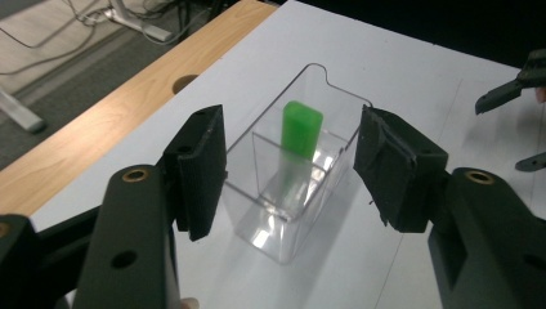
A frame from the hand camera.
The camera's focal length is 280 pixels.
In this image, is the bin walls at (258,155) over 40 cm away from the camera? No.
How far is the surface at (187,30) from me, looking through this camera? About 154.5 cm.
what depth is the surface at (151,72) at The depth is 40.8 cm.
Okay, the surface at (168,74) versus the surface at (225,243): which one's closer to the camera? The surface at (225,243), by the look of it.
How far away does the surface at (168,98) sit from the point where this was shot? Its depth is about 37.6 cm.
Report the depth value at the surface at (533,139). Its depth is about 31.2 cm.
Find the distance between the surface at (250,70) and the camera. Roughly 38.1 cm from the viewpoint.
